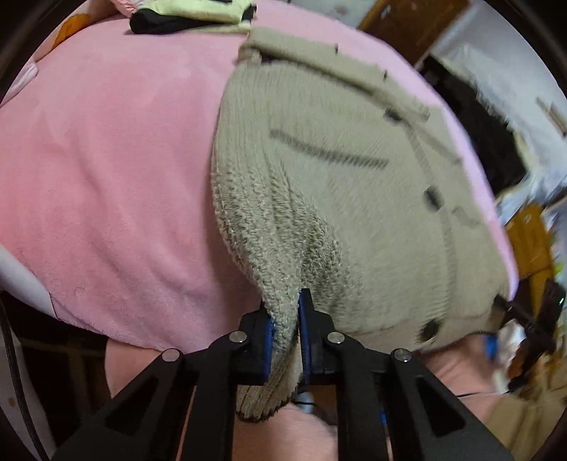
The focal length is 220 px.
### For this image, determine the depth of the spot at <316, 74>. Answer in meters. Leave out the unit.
0.255

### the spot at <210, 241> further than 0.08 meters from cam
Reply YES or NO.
YES

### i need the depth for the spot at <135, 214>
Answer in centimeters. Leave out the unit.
12.3

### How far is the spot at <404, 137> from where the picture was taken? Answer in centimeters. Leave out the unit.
27.2

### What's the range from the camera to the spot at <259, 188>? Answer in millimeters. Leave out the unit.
130

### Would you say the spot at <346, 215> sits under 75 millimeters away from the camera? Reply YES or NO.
NO

